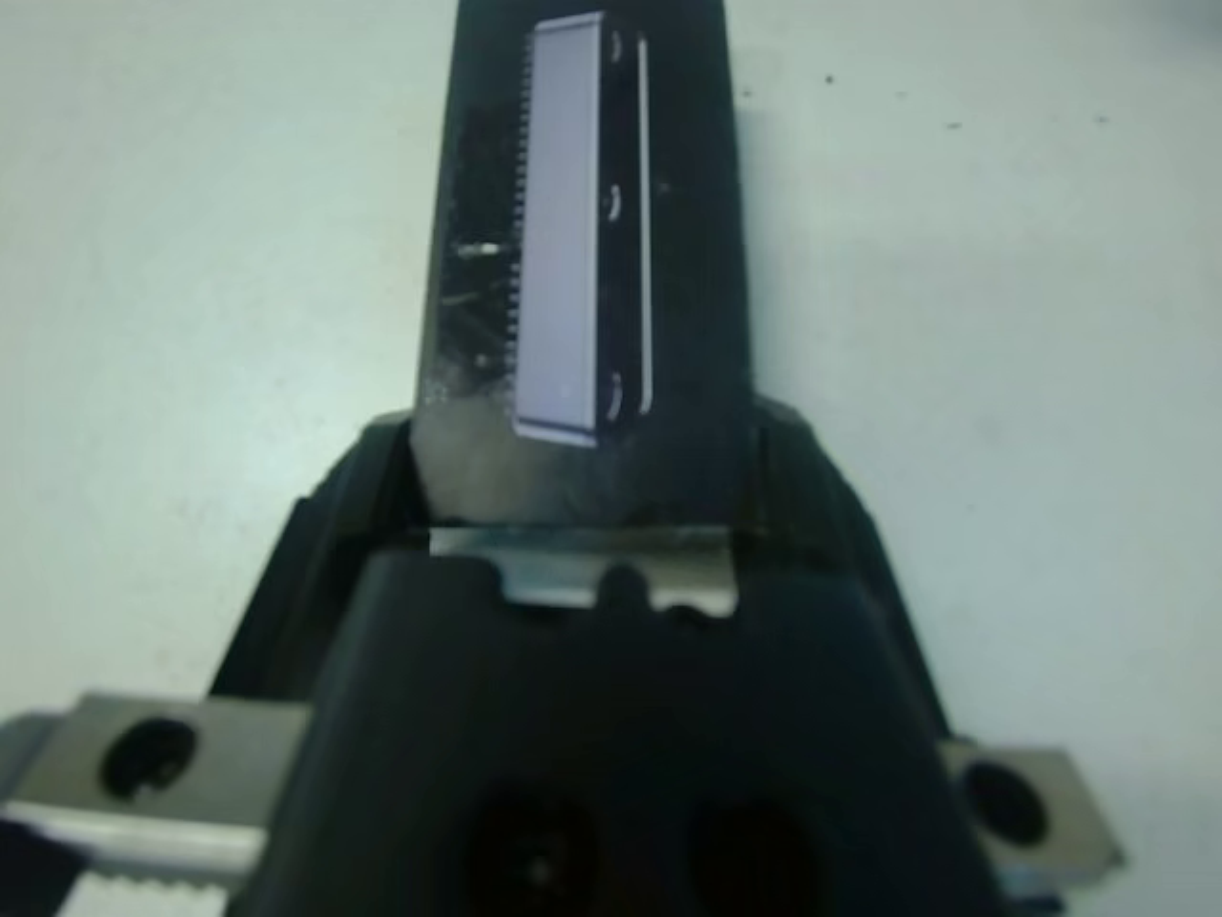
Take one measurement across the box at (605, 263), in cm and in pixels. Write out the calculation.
Physical span ≈ 5.6 cm
Opposite edges: (430, 263), (743, 263)
Span in pixels = 743 - 430 = 313 px
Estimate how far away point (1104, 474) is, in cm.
12.3
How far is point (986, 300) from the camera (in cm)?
13.2
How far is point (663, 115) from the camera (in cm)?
10.4
